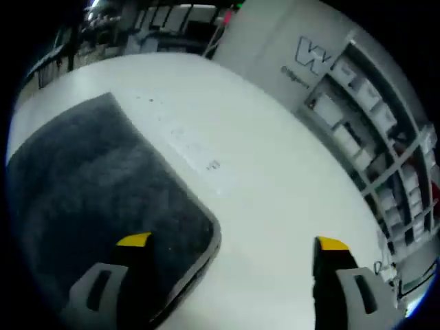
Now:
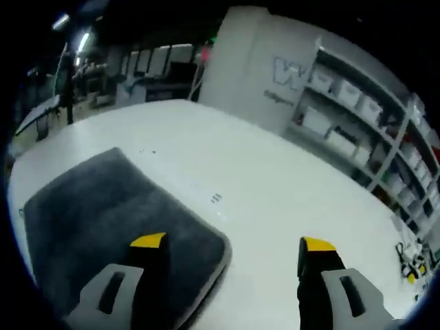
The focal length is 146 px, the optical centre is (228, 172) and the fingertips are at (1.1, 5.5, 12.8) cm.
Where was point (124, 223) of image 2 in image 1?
[98, 182]
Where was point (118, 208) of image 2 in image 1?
[95, 162]
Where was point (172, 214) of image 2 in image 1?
[155, 176]
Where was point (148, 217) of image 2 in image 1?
[125, 177]
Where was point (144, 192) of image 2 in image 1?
[128, 144]
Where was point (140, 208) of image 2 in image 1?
[119, 165]
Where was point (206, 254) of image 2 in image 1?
[190, 238]
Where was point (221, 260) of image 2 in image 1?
[206, 249]
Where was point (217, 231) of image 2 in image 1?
[206, 209]
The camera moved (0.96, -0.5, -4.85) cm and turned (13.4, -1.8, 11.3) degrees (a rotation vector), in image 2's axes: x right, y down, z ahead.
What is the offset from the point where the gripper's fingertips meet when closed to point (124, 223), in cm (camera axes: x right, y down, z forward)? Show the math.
Match in image 1: (98, 182)
Lens distortion: too large to triangulate
Depth by eye ≈ 15.9 cm
Right of the camera ≈ -14.8 cm
Down from the camera ≈ 7.3 cm
From the fingertips = (right, down, depth) − fingertips = (-14.8, 7.3, 15.9) − (1.1, 5.5, 12.8) = (-15.9, 1.8, 3.1) cm
Between the fingers? no
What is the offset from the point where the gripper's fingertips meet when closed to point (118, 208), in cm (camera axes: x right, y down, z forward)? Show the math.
Match in image 1: (95, 162)
Lens distortion: too large to triangulate
Depth by eye ≈ 17.3 cm
Right of the camera ≈ -17.1 cm
Down from the camera ≈ 5.6 cm
From the fingertips = (right, down, depth) − fingertips = (-17.1, 5.6, 17.3) − (1.1, 5.5, 12.8) = (-18.2, 0.1, 4.5) cm
Between the fingers? no
